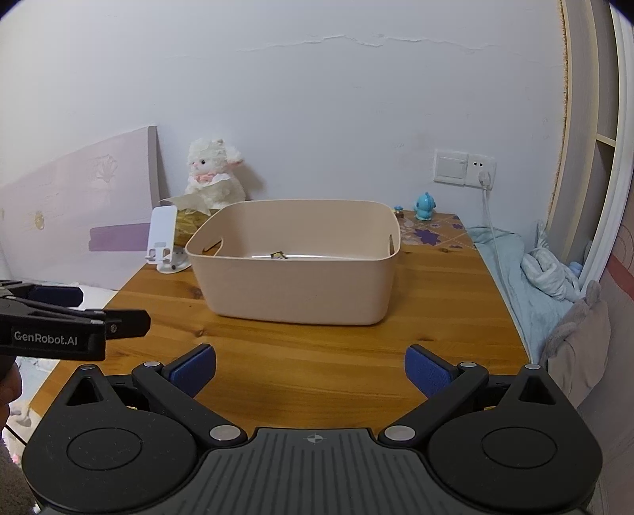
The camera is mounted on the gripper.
Distance from point 333,400 to point 293,60? Measure in inches. Answer: The actual distance between point 293,60 and point 333,400 is close to 28.6 in.
please estimate depth for point 293,60
Measure in inches. Answer: Point 293,60 is at a depth of 22.7 in.
Which sits in front relative to the camera, point 405,91 or point 65,271? Answer: Between point 65,271 and point 405,91, the nearer to the camera turns out to be point 405,91.
